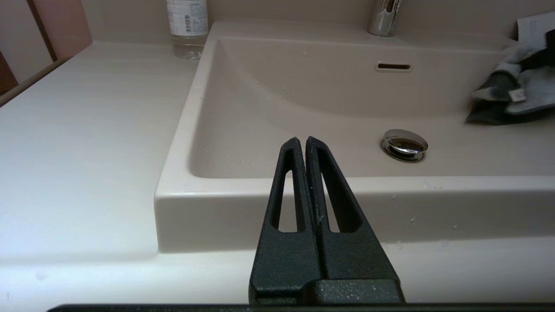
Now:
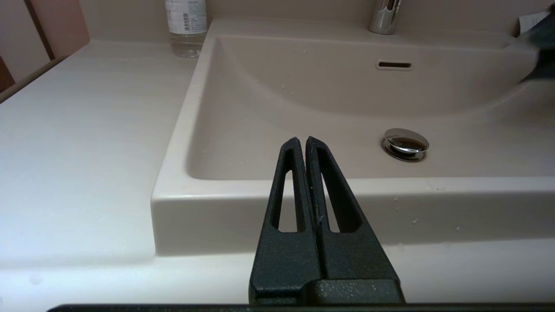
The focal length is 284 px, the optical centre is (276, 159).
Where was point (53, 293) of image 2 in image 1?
[58, 288]
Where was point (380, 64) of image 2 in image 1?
[379, 66]
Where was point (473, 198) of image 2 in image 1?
[470, 196]
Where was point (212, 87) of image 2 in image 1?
[213, 88]
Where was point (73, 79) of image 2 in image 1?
[76, 81]
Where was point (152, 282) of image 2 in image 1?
[155, 279]
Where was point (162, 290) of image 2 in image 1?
[165, 286]
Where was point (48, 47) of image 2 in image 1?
[51, 48]
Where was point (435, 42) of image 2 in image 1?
[434, 44]
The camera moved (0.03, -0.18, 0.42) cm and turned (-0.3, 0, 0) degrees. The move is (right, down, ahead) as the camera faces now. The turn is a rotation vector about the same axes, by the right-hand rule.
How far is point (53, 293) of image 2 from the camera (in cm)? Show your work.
In image 1: (58, 288)
Lens distortion: small
Without the rotation = (58, 288) rotated by (0.3, 0, 0) degrees = (59, 286)
Disparity in y = 286 - 293 = -7 px, too small to triangulate
Estimated depth: about 17.8 cm
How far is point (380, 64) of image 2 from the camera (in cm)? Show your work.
In image 1: (379, 66)
Lens distortion: small
Without the rotation = (379, 66) rotated by (0.3, 0, 0) degrees = (379, 64)
Disparity in x = 379 - 380 = -1 px, too small to triangulate
Estimated depth: about 48.2 cm
